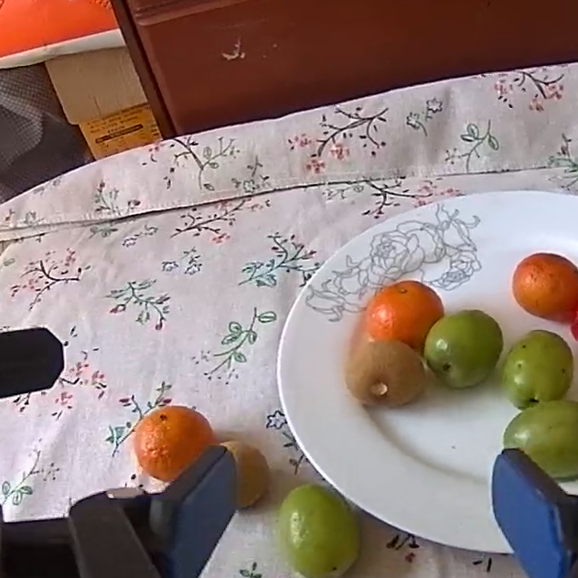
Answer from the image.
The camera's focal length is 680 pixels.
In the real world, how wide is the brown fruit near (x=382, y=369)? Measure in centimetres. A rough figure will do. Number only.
3
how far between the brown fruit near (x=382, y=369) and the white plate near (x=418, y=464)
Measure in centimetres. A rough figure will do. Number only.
4
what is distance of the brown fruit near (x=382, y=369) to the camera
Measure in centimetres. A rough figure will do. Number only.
26
